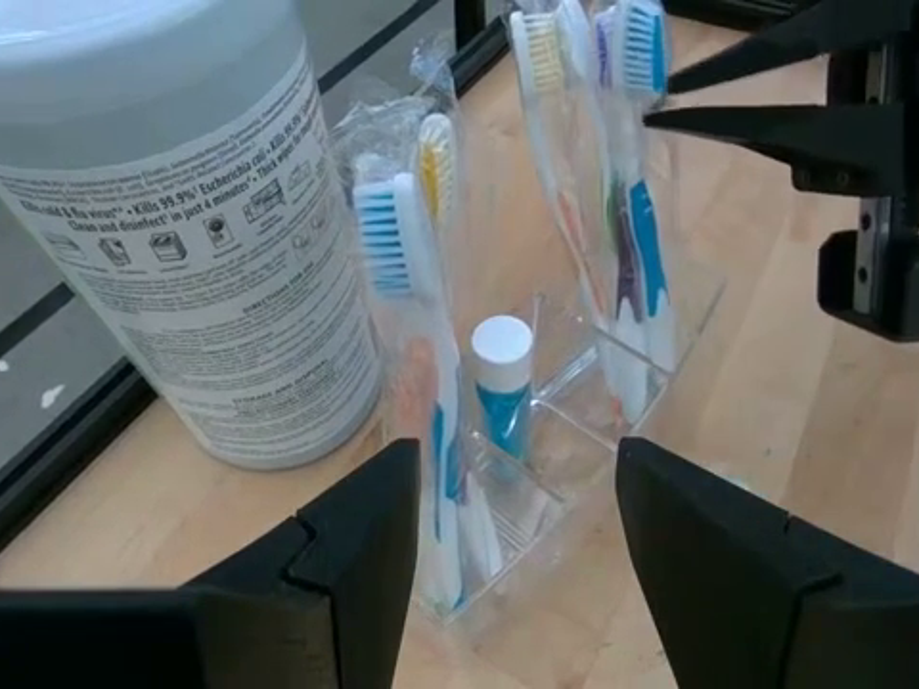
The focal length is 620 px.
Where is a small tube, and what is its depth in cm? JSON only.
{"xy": [502, 341], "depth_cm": 22.4}
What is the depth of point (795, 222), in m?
0.381
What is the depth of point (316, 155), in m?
0.202
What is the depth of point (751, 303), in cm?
34.7
